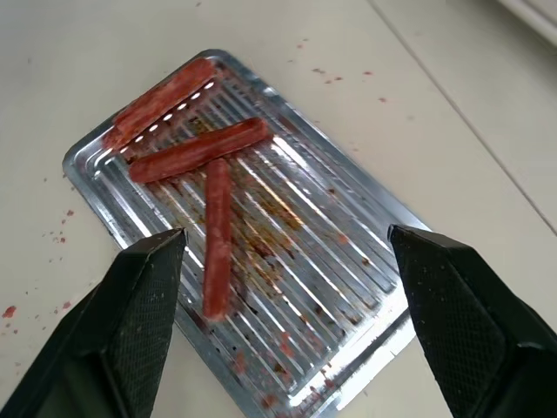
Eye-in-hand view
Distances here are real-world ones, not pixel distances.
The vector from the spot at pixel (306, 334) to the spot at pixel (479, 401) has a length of 13.4 centimetres.
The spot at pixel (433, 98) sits 23.5 centimetres from the camera.
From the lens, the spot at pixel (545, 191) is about 20.9 centimetres away.
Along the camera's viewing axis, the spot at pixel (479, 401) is 6.1 centimetres out.
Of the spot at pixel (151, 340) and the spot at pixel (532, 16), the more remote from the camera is the spot at pixel (532, 16).
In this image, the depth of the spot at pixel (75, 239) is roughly 21.7 centimetres.
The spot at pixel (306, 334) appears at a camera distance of 18.9 centimetres.
